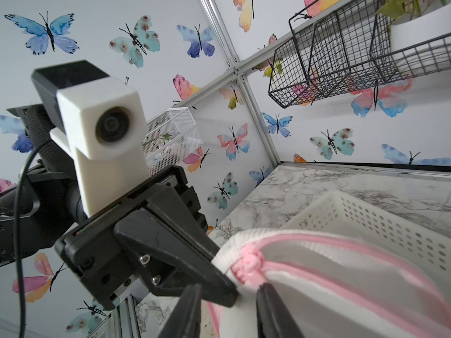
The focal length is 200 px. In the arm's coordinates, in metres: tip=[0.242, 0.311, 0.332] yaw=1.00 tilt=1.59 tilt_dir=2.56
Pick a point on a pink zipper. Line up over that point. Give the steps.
Pink zipper: pixel (248, 262)
Where the gripper would land: (242, 321)
Gap right in the picture ≈ 0.015 m
Gap up in the picture ≈ 0.011 m
Picture right, in the arm's axes = (cos(yaw), sin(yaw)) = (cos(1.00), sin(1.00)) = (0.540, 0.841)
Picture up, in the arm's axes = (-sin(yaw), cos(yaw)) = (-0.841, 0.540)
Move = gap right * picture right + gap up * picture up = 0.015 * (0.540, 0.841) + 0.011 * (-0.841, 0.540) = (-0.001, 0.019) m
Goal = tip + move = (0.242, 0.311) + (-0.001, 0.019) = (0.241, 0.330) m
Length of the move = sqrt((-0.001)^2 + 0.019^2) = 0.019 m
Already lined up (within 0.02 m)? 0.019 < 0.02, so yes
